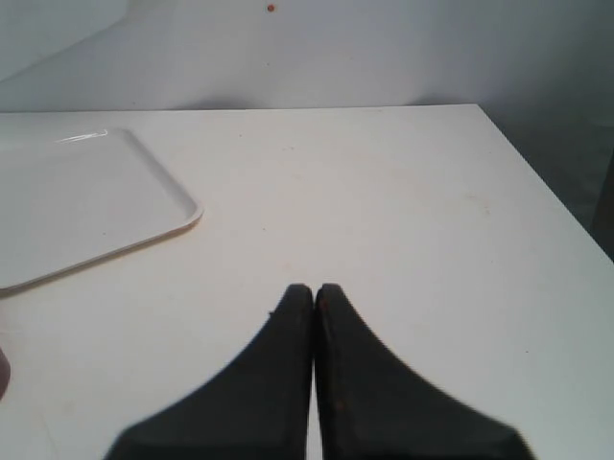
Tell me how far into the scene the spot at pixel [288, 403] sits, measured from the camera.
6.4 centimeters
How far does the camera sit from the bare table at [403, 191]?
50.4 centimeters
